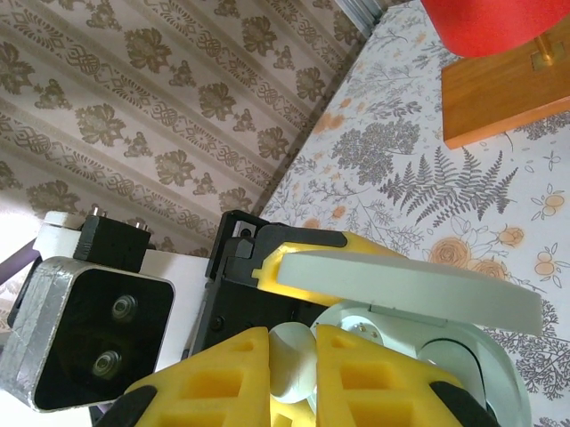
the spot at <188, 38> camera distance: 57 cm
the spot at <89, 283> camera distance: 10 cm
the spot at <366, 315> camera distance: 10 cm
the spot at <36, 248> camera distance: 13 cm
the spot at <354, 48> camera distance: 73 cm
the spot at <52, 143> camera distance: 53 cm
